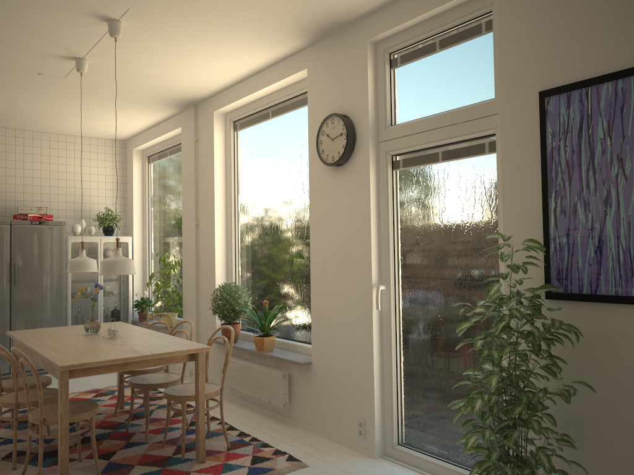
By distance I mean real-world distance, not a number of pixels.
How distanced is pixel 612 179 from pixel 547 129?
40 cm

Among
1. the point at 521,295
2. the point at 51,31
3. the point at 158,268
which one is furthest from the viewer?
the point at 158,268

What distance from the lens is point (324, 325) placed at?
3.98 m

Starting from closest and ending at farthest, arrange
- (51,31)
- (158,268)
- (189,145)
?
(51,31), (189,145), (158,268)

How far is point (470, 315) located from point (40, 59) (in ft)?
12.5

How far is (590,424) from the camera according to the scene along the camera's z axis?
2456mm

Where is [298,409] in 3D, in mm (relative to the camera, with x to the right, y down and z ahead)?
(-141, 1355, 4231)

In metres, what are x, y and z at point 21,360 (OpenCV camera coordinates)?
(-1.71, 0.74, 3.18)

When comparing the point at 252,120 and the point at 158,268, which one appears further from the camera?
the point at 158,268

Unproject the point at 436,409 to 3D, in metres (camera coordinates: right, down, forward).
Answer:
(0.72, 1.06, 3.31)

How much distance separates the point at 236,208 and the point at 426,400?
9.17 ft

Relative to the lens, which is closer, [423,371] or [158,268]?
[423,371]

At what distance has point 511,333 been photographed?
7.62 ft

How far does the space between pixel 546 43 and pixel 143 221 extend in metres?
5.83

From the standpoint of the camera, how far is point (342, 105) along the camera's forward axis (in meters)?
3.85

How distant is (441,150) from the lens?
10.8 feet

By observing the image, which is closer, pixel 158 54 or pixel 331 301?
pixel 331 301

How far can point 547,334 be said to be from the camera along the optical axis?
2.46 meters

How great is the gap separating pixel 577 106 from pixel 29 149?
634cm

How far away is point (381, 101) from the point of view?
3.65 m

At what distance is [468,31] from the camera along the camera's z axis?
10.3 ft

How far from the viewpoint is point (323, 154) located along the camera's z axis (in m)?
3.90

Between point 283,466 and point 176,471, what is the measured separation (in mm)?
660
